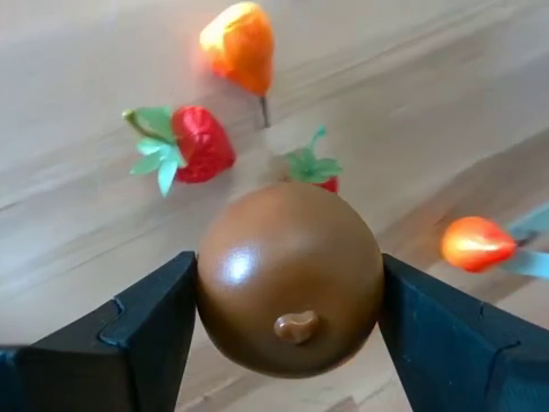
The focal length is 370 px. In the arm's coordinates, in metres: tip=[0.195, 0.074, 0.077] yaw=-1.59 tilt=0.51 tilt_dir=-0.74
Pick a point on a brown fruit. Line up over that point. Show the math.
Brown fruit: at (289, 262)
Going straight down, the gripper lands at: (282, 273)
Error right in the image ≈ -0.011 m
Error up in the image ≈ 0.007 m
Image right, in the arm's axes = (cos(yaw), sin(yaw)) = (cos(-1.59), sin(-1.59)) = (-0.019, -1.000)
Image up, in the arm's axes = (-sin(yaw), cos(yaw)) = (1.000, -0.019)
Move = error right · image right + error up · image up = -0.011 · (-0.019, -1.000) + 0.007 · (1.000, -0.019) = (0.007, 0.011) m
New position = tip + move = (0.195, 0.074) + (0.007, 0.011) = (0.202, 0.085) m
Distance to move = √(0.007² + 0.011²) = 0.013 m
Lined up before the move (within 0.02 m)? 0.013 < 0.02, so yes
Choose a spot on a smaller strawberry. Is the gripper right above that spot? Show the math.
Smaller strawberry: at (312, 171)
Going straight down, the gripper lands at: (282, 273)
Error right in the image ≈ 0.041 m
Error up in the image ≈ 0.039 m
Image right, in the arm's axes = (cos(yaw), sin(yaw)) = (cos(-1.59), sin(-1.59)) = (-0.019, -1.000)
Image up, in the arm's axes = (-sin(yaw), cos(yaw)) = (1.000, -0.019)
Move = error right · image right + error up · image up = 0.041 · (-0.019, -1.000) + 0.039 · (1.000, -0.019) = (0.038, -0.042) m
New position = tip + move = (0.195, 0.074) + (0.038, -0.042) = (0.233, 0.032) m
Distance to move = √(0.038² + (-0.042)²) = 0.057 m
Lined up (within 0.02 m)? 0.057 ≥ 0.02, so no
